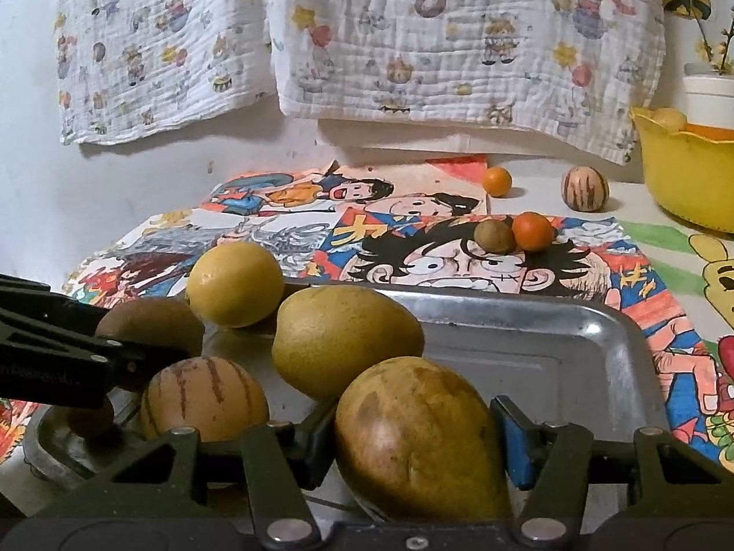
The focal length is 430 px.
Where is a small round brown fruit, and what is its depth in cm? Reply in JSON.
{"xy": [494, 237], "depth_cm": 32.6}
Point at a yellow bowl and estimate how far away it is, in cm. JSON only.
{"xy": [729, 187], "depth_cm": 30.6}
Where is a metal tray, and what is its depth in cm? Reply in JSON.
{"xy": [578, 362], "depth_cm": 21.2}
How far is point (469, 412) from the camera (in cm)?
11.1
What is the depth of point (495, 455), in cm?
10.7
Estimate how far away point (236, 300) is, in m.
0.24
